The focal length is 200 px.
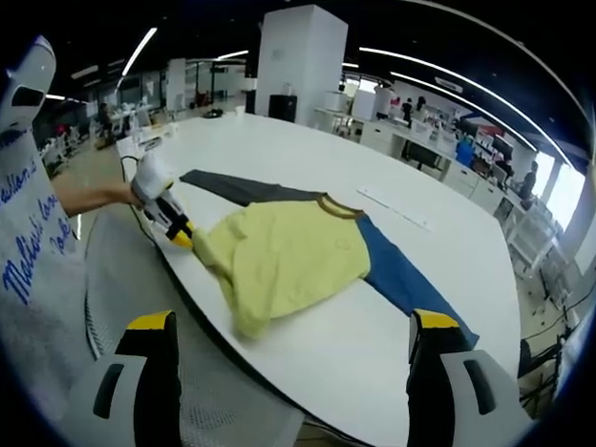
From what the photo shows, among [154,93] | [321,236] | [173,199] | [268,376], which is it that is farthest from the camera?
[154,93]

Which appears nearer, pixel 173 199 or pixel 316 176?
pixel 173 199

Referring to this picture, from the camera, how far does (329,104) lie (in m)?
2.444

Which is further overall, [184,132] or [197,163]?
[184,132]

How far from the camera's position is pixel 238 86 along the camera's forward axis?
516.9 cm

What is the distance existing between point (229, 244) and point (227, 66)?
697.6 cm

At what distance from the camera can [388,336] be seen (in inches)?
10.97

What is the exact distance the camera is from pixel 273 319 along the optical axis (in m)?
0.292

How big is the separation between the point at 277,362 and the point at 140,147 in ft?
4.126

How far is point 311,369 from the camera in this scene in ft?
0.767

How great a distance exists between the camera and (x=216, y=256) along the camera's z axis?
1.108ft

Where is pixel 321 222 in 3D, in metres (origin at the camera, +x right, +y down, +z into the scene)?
(0.057, -0.004, 0.494)

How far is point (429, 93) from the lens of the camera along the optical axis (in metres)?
4.535

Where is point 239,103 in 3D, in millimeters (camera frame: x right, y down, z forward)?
(-1751, -3636, 5158)

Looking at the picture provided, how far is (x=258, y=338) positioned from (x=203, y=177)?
0.548m

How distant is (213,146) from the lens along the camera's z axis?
86.1cm

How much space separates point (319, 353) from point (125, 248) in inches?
18.27

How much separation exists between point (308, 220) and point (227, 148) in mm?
599

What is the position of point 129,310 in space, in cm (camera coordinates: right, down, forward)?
(-30.1, 15.6, 24.1)

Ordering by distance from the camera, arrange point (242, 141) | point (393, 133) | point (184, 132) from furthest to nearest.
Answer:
point (393, 133)
point (184, 132)
point (242, 141)

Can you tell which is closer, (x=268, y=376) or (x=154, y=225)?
(x=268, y=376)

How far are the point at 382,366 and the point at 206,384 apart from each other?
0.262 meters

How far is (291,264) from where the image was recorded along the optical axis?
36.5 centimetres
